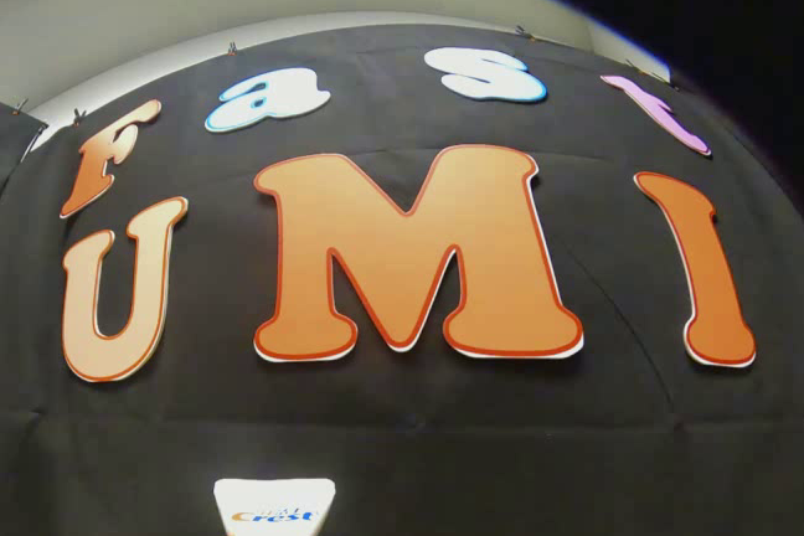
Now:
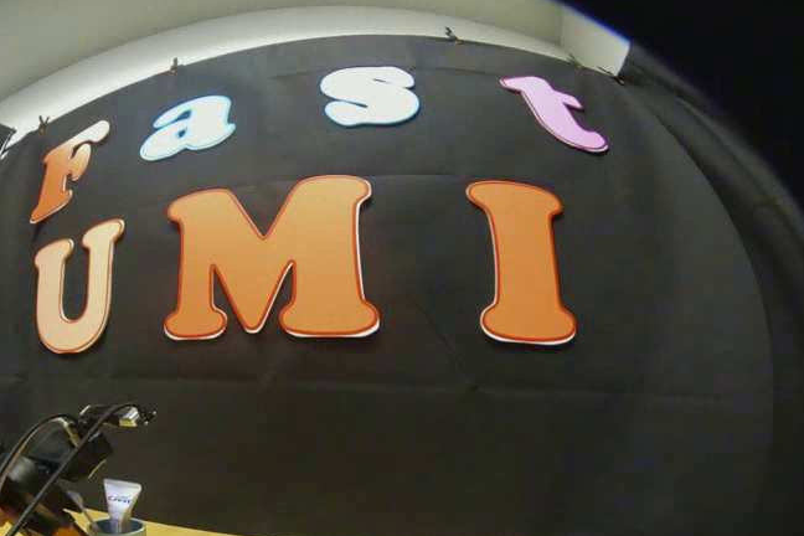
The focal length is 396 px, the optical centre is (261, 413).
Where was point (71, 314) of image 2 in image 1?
[109, 327]
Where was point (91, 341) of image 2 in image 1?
[137, 365]
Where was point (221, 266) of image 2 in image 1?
[345, 251]
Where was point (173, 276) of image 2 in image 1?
[266, 267]
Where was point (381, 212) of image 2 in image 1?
[548, 195]
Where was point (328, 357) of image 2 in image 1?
[510, 390]
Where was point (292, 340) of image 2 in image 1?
[460, 363]
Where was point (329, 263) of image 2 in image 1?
[507, 252]
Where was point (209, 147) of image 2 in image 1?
[299, 113]
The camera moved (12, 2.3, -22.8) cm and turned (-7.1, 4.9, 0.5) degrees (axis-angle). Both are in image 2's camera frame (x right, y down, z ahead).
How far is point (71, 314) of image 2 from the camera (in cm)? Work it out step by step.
Same point in image 1: (109, 327)
Lens distortion: too large to triangulate
Estimated depth ≈ 74.8 cm
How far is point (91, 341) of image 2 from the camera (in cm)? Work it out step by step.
Same point in image 1: (137, 365)
Lens distortion: too large to triangulate
Estimated depth ≈ 73.2 cm
